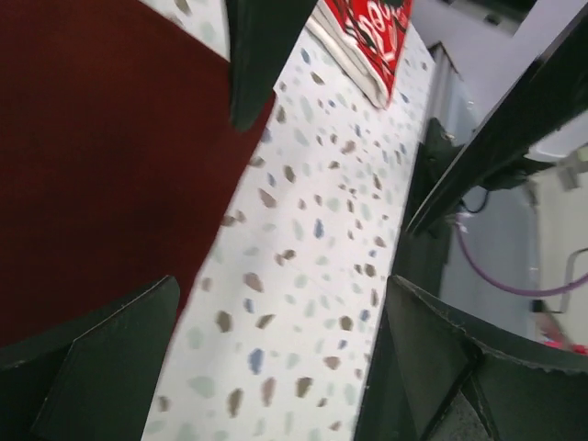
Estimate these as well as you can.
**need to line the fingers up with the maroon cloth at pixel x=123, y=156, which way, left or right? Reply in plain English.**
From what I can see, left.

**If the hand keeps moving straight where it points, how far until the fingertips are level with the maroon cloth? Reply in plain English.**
That'd be 9.8 centimeters.

